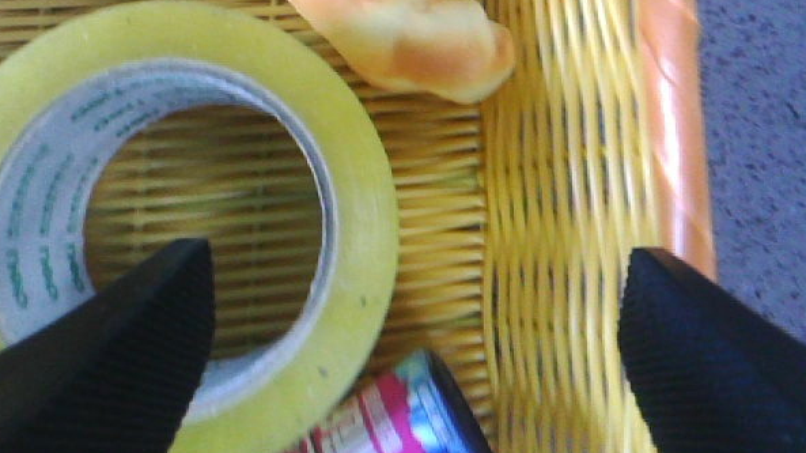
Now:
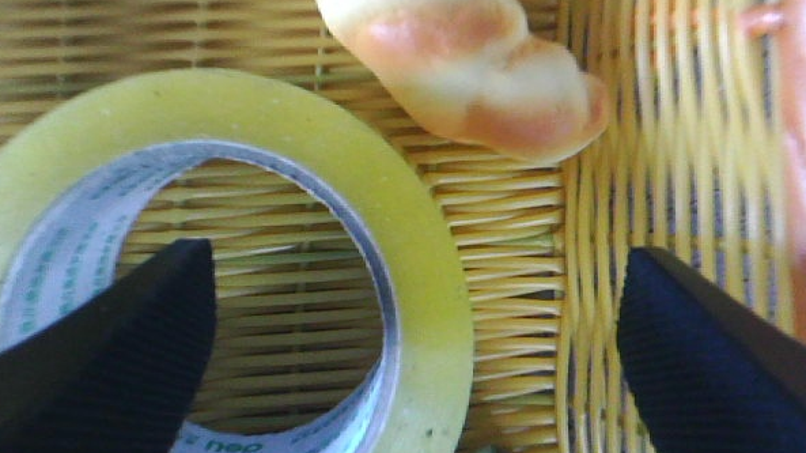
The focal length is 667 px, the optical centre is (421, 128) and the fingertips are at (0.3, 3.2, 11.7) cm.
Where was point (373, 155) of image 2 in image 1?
[313, 71]
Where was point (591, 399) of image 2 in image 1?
[512, 311]
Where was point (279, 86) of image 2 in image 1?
[233, 14]
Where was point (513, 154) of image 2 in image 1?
[435, 90]
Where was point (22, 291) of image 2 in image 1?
[9, 197]
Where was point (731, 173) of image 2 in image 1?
[608, 91]
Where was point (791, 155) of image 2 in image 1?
[649, 64]
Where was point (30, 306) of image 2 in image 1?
[15, 215]
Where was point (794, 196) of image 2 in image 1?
[653, 99]
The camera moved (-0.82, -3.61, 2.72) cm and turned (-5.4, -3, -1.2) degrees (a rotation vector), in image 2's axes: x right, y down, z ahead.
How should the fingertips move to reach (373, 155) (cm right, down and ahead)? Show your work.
In image 1: (313, 71)
Lens distortion: small
Corrected for the turn = (313, 71) rotated by (5.4, 3, 1.2) degrees = (349, 6)
Shift in y = 6 - 155 = -149 px
Pixels from centre = 6 - 128 = -122 px
Depth = (focal length * move down - pixels from centre * move ahead) / shift = (667 * (-3.61) - (-122) * 2.72) / (-149) = (-2407.87 - (-331.84)) / (-149) = -2076.03 / (-149) = 13.9 cm
Right of the camera = (x - centre x) * depth / focal length = (373 - 421) * 13.9 / 667 = -1.0 cm
Down from the camera = (y - centre y) * depth / focal length = (155 - 128) * 13.9 / 667 = 0.6 cm
Offset = (right, down, depth) - fingertips = (-1.0, 0.6, 13.9) - (0.3, 3.2, 11.7) = (-1.3, -2.6, 2.2) cm
Would the fingertips close on that exact spot? no
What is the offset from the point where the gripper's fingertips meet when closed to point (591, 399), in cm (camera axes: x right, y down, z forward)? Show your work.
In image 1: (512, 311)
Lens distortion: small
Corrected for the turn = (512, 311) rotated by (5.4, 3, 1.2) degrees = (542, 248)
Shift in y = 248 - 399 = -151 px
Pixels from centre = 248 - 128 = 120 px
Depth = (focal length * move down - pixels from centre * move ahead) / shift = (667 * (-3.61) - 120 * 2.72) / (-151) = (-2407.87 - 326.4) / (-151) = -2734.27 / (-151) = 18.1 cm
Right of the camera = (x - centre x) * depth / focal length = (591 - 421) * 18.1 / 667 = 4.6 cm
Down from the camera = (y - centre y) * depth / focal length = (399 - 128) * 18.1 / 667 = 7.4 cm
Offset = (right, down, depth) - fingertips = (4.6, 7.4, 18.1) - (0.3, 3.2, 11.7) = (4.3, 4.2, 6.4) cm
Would the fingertips close on that exact spot? no
